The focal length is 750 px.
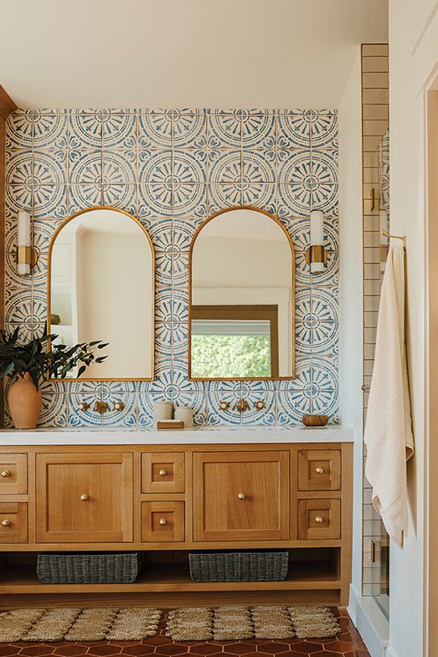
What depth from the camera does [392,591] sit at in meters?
2.75

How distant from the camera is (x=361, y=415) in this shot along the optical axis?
3616mm

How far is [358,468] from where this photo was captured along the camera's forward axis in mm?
3675

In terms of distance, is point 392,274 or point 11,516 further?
point 11,516

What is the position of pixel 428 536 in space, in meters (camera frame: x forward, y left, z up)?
(2.32, -0.65, -0.65)

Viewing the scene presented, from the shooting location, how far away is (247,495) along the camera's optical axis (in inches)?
148

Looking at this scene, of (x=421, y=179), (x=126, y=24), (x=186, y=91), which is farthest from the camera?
(x=186, y=91)

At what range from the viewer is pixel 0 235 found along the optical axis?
4289 mm

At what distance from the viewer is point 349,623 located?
11.6 ft

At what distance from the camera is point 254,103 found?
4.35 m

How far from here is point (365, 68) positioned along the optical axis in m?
3.65

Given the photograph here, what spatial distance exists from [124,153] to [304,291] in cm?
132

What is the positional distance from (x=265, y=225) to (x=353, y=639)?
7.51 ft

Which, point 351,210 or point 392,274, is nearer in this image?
point 392,274

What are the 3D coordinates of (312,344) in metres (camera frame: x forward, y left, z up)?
(4.34, -0.54, -0.09)

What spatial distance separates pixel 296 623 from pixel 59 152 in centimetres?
290

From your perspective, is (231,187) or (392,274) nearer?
(392,274)

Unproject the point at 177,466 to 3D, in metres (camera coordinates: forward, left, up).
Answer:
(3.77, 0.21, -0.70)

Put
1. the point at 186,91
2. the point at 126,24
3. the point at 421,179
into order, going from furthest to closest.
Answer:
1. the point at 186,91
2. the point at 126,24
3. the point at 421,179

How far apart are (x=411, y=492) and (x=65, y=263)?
8.49 ft

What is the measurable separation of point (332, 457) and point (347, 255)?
109 centimetres

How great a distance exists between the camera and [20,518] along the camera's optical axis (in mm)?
3735

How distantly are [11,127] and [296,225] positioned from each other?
5.76ft
